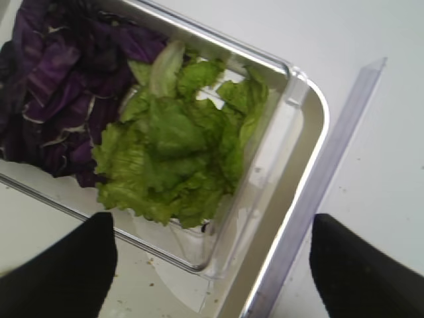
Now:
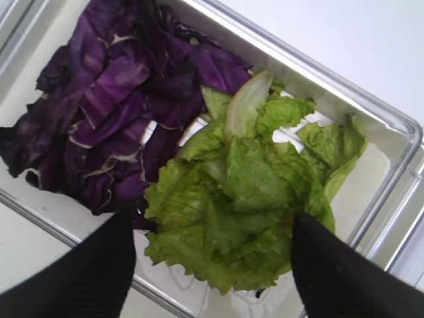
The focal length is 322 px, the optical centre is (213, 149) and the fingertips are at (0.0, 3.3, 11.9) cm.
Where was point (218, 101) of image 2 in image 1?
[143, 71]
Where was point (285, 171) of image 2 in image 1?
[206, 122]
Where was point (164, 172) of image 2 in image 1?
[105, 135]
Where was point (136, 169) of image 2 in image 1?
[86, 138]
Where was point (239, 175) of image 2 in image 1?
[159, 126]
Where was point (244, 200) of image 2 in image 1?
[163, 144]
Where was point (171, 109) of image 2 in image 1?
[104, 82]
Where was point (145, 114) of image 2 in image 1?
[85, 90]
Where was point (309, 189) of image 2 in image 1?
[222, 132]
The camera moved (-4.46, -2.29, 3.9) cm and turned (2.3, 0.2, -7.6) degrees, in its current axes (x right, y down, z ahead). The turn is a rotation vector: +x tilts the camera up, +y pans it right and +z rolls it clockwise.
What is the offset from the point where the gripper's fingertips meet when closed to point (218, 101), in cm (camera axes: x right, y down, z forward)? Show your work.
Same point in image 1: (143, 71)
Lens distortion: small
Corrected for the turn = (143, 71) rotated by (-2.3, -0.2, 7.6) degrees = (152, 76)
Shift in x = 152 − 218 = -66 px
Pixels from centre = 152 − 213 = -61 px
Depth = (focal length × move right − pixels from centre × move ahead) / shift = (322 × (-4.46) − (-61) × 3.9) / (-66) = (-1436.12 − (-237.9)) / (-66) = -1198.22 / (-66) = 18.2 cm
Right of the camera = (x − centre x) × depth / focal length = (218 − 213) × 18.2 / 322 = 0.3 cm
Down from the camera = (y − centre y) × depth / focal length = (101 − 149) × 18.2 / 322 = -2.7 cm
From the fingertips = (right, down, depth) − fingertips = (0.3, -2.7, 18.2) − (0.0, 3.3, 11.9) = (0.3, -6.0, 6.3) cm
Between the fingers? no
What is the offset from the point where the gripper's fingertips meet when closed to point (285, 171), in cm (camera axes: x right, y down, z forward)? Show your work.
Same point in image 1: (206, 122)
Lens distortion: small
Corrected for the turn = (206, 122) rotated by (-2.3, -0.2, 7.6) degrees = (208, 134)
Shift in x = 208 − 285 = -77 px
Pixels from centre = 208 − 213 = -5 px
Depth = (focal length × move right − pixels from centre × move ahead) / shift = (322 × (-4.46) − (-5) × 3.9) / (-77) = (-1436.12 − (-19.5)) / (-77) = -1416.62 / (-77) = 18.4 cm
Right of the camera = (x − centre x) × depth / focal length = (285 − 213) × 18.4 / 322 = 4.1 cm
Down from the camera = (y − centre y) × depth / focal length = (171 − 149) × 18.4 / 322 = 1.3 cm
From the fingertips = (right, down, depth) − fingertips = (4.1, 1.3, 18.4) − (0.0, 3.3, 11.9) = (4.1, -2.0, 6.5) cm
Between the fingers? no
